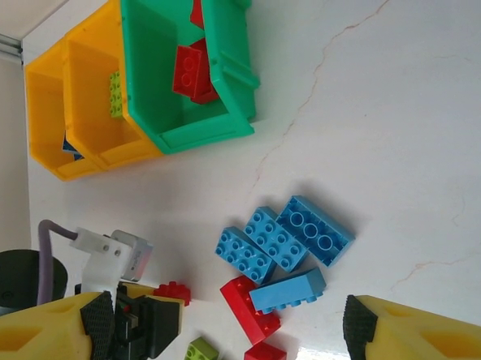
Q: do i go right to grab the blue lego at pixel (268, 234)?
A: yes
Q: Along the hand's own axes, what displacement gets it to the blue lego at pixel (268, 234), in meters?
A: right by 0.039 m / down by 0.101 m / forward by 0.190 m
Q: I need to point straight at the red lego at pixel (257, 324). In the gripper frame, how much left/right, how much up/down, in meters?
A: right by 0.028 m / down by 0.174 m
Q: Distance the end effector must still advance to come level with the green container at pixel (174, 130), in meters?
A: 0.271 m
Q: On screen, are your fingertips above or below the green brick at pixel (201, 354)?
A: above
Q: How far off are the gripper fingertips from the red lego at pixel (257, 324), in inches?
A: 9.0 in
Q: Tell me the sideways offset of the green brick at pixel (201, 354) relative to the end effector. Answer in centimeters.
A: left by 2.8 cm
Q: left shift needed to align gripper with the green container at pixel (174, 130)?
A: yes
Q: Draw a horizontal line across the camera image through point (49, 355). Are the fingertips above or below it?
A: above
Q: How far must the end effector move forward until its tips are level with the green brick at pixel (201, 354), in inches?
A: 6.7 in
